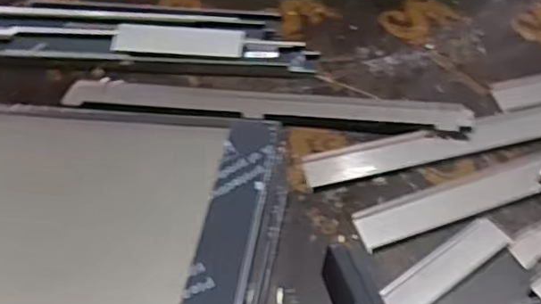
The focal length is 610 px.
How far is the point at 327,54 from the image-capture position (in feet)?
3.920

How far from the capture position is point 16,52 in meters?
1.177

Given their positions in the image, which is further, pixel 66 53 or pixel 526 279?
pixel 66 53

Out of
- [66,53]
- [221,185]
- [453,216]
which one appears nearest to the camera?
[221,185]

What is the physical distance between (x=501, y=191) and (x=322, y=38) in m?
0.471

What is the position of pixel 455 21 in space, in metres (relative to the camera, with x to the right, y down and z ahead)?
(0.385, -0.270, 1.233)

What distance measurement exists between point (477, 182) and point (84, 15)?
82.2 cm

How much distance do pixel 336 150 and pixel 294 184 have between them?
0.324ft

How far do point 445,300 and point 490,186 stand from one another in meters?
0.223

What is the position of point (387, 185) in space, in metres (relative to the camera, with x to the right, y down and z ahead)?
(0.197, 0.057, 1.006)

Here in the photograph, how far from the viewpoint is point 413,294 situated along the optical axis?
34.00 inches

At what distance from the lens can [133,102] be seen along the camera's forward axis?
114.9 cm

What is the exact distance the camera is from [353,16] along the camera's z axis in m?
1.271

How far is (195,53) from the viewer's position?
3.948 feet

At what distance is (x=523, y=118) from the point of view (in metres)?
1.031

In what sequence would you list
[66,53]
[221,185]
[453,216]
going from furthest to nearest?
1. [66,53]
2. [453,216]
3. [221,185]

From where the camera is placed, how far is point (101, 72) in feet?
3.904

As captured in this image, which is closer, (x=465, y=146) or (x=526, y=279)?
(x=526, y=279)

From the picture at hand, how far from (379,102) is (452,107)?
0.132 metres

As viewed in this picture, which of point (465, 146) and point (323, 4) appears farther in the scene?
point (323, 4)

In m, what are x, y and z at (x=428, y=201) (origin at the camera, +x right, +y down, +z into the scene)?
(0.258, 0.081, 0.972)

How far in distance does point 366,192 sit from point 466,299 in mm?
239

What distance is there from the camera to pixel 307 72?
1.172 metres
